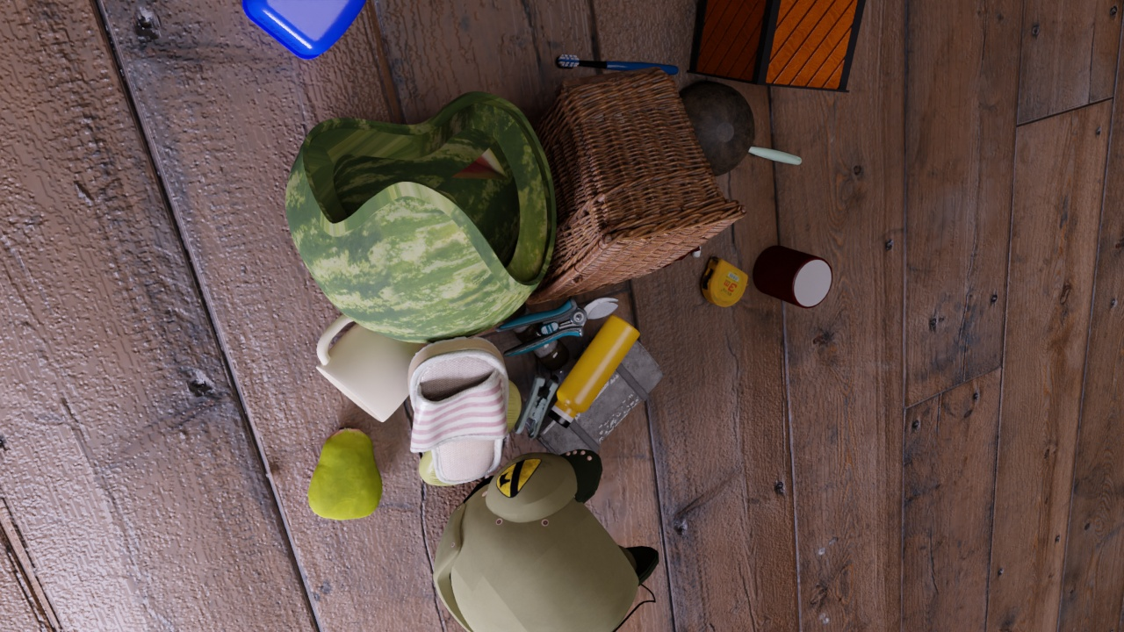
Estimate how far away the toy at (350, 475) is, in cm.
94.0
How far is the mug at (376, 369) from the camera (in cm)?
88.8
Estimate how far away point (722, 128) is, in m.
0.986
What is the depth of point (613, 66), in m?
0.961
